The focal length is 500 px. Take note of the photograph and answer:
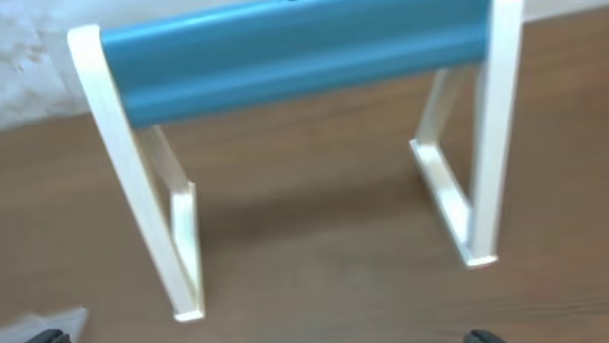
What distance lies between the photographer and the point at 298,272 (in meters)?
0.505

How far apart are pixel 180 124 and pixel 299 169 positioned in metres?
0.184

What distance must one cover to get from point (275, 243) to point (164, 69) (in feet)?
0.826

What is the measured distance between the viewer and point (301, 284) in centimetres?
49.6

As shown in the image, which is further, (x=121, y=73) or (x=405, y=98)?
(x=405, y=98)

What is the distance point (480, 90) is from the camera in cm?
39.1

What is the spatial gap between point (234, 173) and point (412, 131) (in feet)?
0.726

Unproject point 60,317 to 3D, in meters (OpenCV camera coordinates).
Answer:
(-0.249, 0.150, 0.486)

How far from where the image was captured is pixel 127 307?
0.491 meters

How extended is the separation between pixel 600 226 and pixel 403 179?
19.6 centimetres

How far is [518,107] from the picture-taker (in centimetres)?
63.2

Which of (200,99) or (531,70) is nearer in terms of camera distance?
(200,99)

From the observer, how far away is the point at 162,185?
1.945 ft

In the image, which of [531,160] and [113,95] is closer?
[113,95]

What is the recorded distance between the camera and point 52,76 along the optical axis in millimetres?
644

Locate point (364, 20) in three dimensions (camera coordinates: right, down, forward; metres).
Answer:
(0.039, -0.100, 0.339)

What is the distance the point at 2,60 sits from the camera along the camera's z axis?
0.612 metres

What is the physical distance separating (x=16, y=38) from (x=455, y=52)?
1.728 feet

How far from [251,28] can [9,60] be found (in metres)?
0.452

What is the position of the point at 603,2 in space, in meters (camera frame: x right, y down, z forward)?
(0.426, -0.242, 0.754)

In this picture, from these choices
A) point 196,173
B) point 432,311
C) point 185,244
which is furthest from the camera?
point 196,173

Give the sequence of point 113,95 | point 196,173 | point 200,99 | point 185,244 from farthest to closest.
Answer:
1. point 196,173
2. point 185,244
3. point 200,99
4. point 113,95

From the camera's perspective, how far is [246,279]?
502 mm
